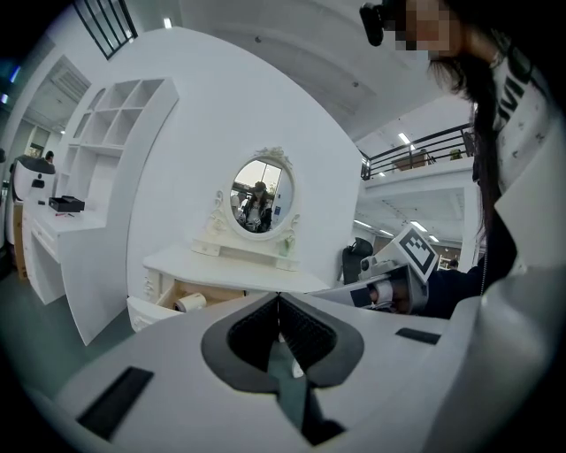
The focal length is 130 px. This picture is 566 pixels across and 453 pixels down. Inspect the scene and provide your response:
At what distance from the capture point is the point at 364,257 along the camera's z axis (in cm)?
121.4

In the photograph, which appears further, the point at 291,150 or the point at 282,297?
the point at 291,150

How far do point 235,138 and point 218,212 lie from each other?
553mm

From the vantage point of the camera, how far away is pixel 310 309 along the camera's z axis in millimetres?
71

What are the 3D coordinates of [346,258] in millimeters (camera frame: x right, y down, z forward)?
(594, 297, 1125)

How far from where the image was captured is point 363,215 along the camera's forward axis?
15.048 ft

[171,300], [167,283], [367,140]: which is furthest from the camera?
[367,140]

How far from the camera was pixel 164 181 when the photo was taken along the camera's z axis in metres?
0.749

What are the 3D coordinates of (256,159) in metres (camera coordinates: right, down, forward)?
(-0.173, -0.481, 0.897)

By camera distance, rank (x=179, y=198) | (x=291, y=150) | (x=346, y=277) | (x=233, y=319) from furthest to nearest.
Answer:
(x=346, y=277) > (x=291, y=150) > (x=179, y=198) > (x=233, y=319)

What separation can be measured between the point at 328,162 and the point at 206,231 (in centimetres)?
112.3

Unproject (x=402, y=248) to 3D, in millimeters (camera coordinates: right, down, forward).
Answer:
(157, 28, 136)

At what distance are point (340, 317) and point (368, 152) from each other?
5857mm

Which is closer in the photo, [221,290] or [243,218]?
[221,290]

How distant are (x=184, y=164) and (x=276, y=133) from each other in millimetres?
719

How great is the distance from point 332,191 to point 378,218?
4572 millimetres

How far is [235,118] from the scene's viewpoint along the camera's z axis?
821 millimetres

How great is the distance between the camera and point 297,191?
993 mm

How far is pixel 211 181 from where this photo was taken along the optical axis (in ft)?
2.713

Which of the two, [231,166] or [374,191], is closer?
[231,166]

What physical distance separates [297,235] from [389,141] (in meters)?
5.682

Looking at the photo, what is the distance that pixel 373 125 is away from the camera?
3052mm

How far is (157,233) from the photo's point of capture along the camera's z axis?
2.500ft
